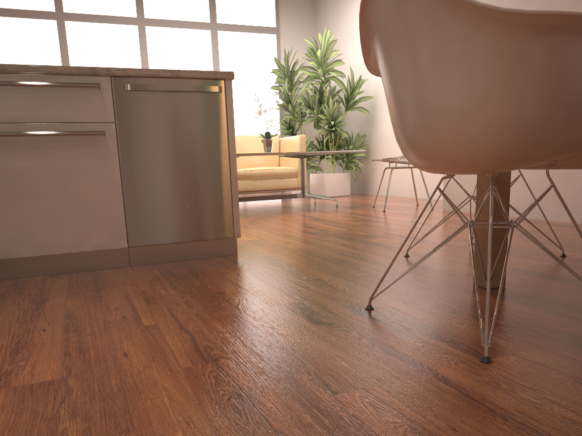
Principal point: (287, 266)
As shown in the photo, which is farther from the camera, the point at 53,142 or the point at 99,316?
the point at 53,142

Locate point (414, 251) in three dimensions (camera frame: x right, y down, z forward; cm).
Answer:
(63, -7, 250)

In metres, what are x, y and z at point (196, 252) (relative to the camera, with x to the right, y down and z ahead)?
(-0.46, -0.07, 2.52)

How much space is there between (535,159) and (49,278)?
1.94m

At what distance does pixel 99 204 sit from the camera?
7.51 feet

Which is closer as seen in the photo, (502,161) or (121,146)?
(502,161)

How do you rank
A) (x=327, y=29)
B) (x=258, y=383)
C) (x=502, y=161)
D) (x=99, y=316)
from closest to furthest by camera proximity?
(x=258, y=383)
(x=502, y=161)
(x=99, y=316)
(x=327, y=29)

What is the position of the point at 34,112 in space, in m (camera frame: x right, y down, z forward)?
(-1.07, -0.65, 2.13)

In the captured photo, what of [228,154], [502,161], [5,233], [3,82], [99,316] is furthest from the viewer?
[228,154]

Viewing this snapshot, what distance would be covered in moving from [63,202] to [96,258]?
29 centimetres

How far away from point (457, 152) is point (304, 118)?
6.44m

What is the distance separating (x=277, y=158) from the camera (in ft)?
21.8

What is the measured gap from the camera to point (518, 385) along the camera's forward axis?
1002 mm

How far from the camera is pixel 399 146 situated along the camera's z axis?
1.38 meters

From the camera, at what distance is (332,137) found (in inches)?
252

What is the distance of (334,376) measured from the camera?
108cm

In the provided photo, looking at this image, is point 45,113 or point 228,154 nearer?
point 45,113

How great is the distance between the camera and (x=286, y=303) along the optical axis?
5.44ft

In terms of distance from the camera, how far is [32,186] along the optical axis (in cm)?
217

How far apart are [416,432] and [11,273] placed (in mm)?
2000

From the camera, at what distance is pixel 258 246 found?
2860mm

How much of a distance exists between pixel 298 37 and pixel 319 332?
741 centimetres

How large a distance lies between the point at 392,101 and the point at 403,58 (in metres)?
0.13
